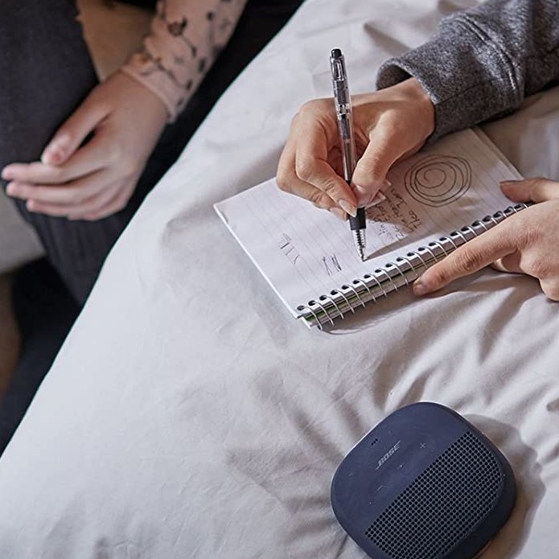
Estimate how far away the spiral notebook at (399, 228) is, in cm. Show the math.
Endpoints: (260, 273), (497, 148)
Real span ≈ 21.3 cm
Apparent span = √((497 - 260)² + (273 - 148)²) = 268 px
Focal length ≈ 1000 px
Distance from the camera = focal length × real span / apparent span = 1000 × 21.3 / 268 = 79.5 cm
